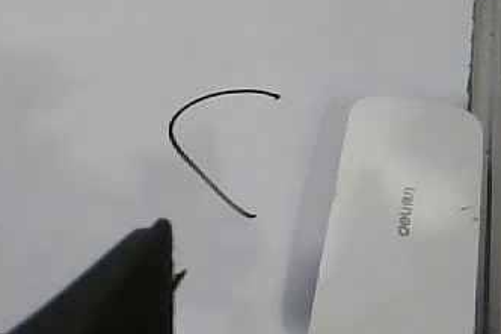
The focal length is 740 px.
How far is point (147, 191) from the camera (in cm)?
33.5
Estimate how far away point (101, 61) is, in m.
0.38
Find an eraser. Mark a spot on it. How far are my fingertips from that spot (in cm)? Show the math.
Where the fingertips would meet: at (349, 272), depth ≈ 12.1 cm
Eraser: at (399, 242), depth ≈ 28.9 cm
Forward = object depth - fingertip depth = 28.9 - 12.1 = 16.8 cm
Right of the fingertips ≈ 1.8 cm
Down from the fingertips ≈ 2.3 cm
Straight-line distance = sqrt(forward^2 + right^2 + down^2) = sqrt(16.8^2 + 1.8^2 + 2.3^2) = 17.1 cm
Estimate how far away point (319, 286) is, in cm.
27.8
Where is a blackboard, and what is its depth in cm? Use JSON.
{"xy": [21, 9], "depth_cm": 39.6}
